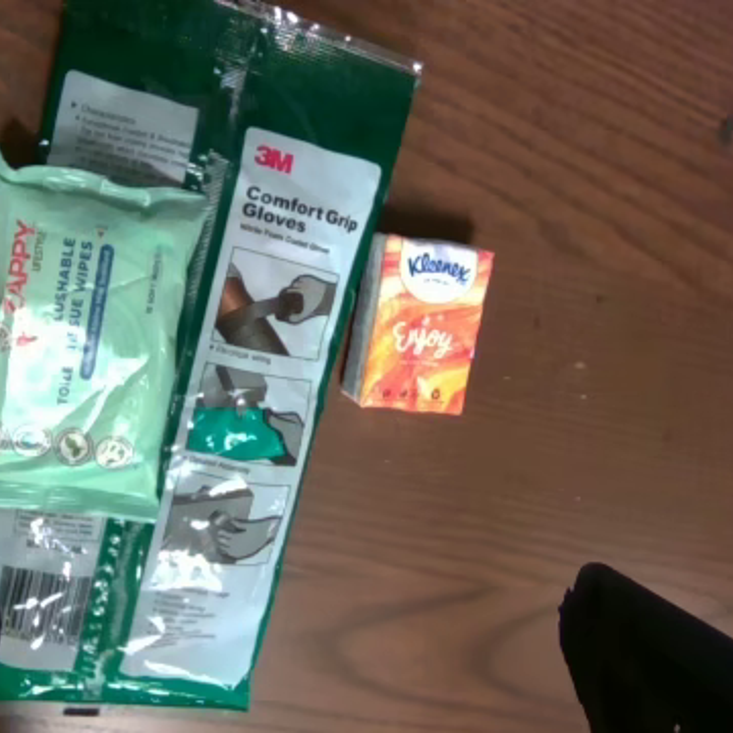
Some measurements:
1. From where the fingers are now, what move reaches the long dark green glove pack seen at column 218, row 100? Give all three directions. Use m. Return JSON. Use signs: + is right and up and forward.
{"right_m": -0.022, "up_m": 0.053, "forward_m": 0.198}
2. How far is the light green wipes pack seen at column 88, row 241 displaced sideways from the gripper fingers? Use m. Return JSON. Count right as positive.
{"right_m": -0.064}
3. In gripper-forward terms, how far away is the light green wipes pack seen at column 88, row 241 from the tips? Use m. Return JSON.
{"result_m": 0.151}
